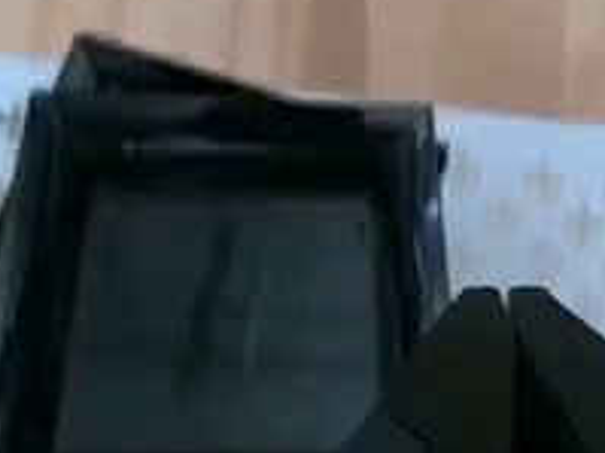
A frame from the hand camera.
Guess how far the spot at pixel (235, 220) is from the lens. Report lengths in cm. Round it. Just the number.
16
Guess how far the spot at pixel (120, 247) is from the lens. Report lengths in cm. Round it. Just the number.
16
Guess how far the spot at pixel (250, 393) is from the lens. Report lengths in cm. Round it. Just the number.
15
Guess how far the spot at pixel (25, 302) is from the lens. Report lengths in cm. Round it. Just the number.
15
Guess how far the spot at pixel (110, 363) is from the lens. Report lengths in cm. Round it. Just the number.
15
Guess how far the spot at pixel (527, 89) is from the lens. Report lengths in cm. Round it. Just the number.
34
